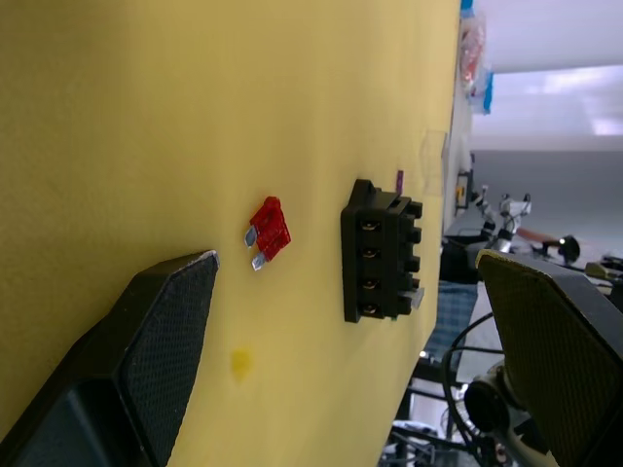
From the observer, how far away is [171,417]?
0.230ft

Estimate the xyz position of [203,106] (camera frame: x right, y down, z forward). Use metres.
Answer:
(-0.028, -0.031, 0.100)

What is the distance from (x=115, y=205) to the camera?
0.261 feet

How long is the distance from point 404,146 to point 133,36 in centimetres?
27.0

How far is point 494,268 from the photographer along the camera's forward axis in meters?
0.092

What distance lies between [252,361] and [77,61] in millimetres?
96

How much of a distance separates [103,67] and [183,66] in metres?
0.022

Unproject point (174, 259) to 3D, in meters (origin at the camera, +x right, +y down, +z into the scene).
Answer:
(-0.033, 0.008, 0.092)

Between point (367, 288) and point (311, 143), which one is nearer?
point (311, 143)

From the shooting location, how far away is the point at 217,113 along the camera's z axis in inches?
4.12

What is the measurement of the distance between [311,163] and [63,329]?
0.113m

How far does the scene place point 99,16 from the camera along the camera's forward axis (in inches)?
2.89

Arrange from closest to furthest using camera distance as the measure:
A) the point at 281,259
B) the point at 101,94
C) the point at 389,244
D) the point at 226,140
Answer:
the point at 101,94 → the point at 226,140 → the point at 281,259 → the point at 389,244

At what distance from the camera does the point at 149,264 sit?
8.8 centimetres

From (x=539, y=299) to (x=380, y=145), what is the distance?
196 millimetres

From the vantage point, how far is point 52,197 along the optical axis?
69 millimetres

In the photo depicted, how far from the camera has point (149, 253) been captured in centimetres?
8.8

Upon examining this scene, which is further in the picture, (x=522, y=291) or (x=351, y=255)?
(x=351, y=255)

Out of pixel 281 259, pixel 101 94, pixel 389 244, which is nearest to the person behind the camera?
pixel 101 94

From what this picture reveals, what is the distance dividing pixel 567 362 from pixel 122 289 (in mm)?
88

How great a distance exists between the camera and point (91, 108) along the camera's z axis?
74 mm

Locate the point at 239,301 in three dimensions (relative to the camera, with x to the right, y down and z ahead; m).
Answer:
(-0.023, 0.023, 0.118)

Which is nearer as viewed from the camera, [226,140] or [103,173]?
[103,173]
